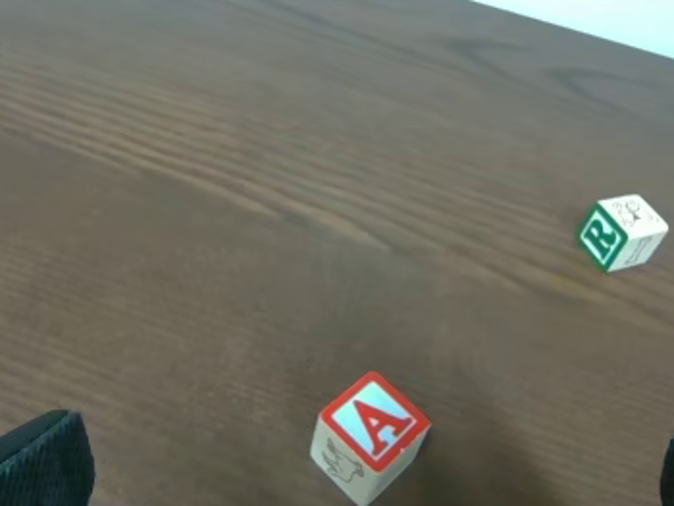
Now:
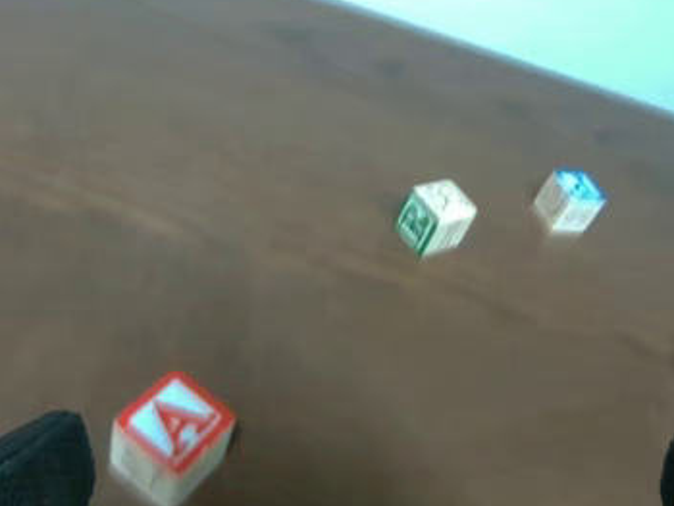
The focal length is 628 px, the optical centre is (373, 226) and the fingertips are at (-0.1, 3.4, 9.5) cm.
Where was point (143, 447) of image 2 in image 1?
[345, 443]
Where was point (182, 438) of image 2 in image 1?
[381, 438]
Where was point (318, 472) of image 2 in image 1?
[506, 485]
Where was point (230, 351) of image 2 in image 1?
[418, 357]
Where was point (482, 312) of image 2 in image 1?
out of view
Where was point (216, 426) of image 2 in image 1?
[412, 429]
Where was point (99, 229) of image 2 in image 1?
[294, 235]
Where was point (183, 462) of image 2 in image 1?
[382, 461]
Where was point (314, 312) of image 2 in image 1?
[498, 324]
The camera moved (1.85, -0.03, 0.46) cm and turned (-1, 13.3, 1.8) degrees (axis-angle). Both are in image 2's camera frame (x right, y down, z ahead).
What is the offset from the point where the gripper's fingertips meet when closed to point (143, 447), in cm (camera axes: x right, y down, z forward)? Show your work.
Match in image 1: (345, 443)
Lens distortion: small
Corrected for the turn = (345, 443) rotated by (1, -13.3, -1.8) degrees = (202, 442)
Parallax in x = 202 − 143 = 59 px
Pixels from centre = 202 − 373 = -171 px
Depth = (focal length × move right − pixels from centre × move ahead) / parallax = (628 × 1.85 − (-171) × 0.46) / 59 = (1161.8 − (-78.66)) / 59 = 1240.46 / 59 = 21.0 cm
Right of the camera = (x − centre x) × depth / focal length = (143 − 373) × 21.0 / 628 = -7.7 cm
Down from the camera = (y − centre y) × depth / focal length = (447 − 226) × 21.0 / 628 = 7.4 cm
From the fingertips = (right, down, depth) − fingertips = (-7.7, 7.4, 21.0) − (-0.1, 3.4, 9.5) = (-7.6, 4.0, 11.5) cm
Between the fingers? no
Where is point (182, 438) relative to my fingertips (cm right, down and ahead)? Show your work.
Match in image 1: (381, 438)
Lens distortion: small
Corrected for the turn = (381, 438) rotated by (1, -13.3, -1.8) degrees = (240, 433)
Parallax in x = 240 − 182 = 58 px
Pixels from centre = 240 − 373 = -133 px
Depth = (focal length × move right − pixels from centre × move ahead) / parallax = (628 × 1.85 − (-133) × 0.46) / 58 = (1161.8 − (-61.18)) / 58 = 1222.98 / 58 = 21.1 cm
Right of the camera = (x − centre x) × depth / focal length = (182 − 373) × 21.1 / 628 = -6.4 cm
Down from the camera = (y − centre y) × depth / focal length = (438 − 226) × 21.1 / 628 = 7.1 cm
From the fingertips = (right, down, depth) − fingertips = (-6.4, 7.1, 21.1) − (-0.1, 3.4, 9.5) = (-6.3, 3.7, 11.6) cm
Between the fingers? no
